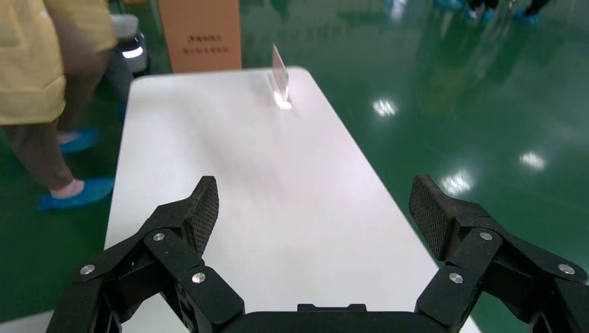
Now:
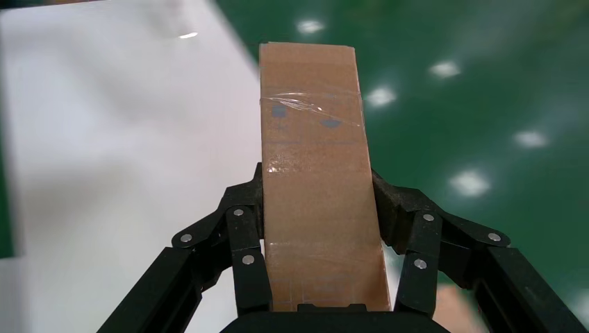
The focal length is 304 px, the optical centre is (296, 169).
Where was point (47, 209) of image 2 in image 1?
hidden
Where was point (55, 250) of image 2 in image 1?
out of view
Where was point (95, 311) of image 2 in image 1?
out of view
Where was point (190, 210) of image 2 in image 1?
hidden
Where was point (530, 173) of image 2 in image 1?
out of view
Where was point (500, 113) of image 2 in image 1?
out of view
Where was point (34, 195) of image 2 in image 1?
hidden
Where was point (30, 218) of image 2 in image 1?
hidden
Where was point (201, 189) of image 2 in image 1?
[308, 289]
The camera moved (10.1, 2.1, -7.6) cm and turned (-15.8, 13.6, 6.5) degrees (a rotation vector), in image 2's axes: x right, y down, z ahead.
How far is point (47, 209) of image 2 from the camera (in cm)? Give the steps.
Same point in image 1: hidden, so can't triangulate
Estimated depth ≈ 53.5 cm
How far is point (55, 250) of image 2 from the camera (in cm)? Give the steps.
Same point in image 1: out of view, so can't triangulate
Estimated depth ≈ 50.4 cm
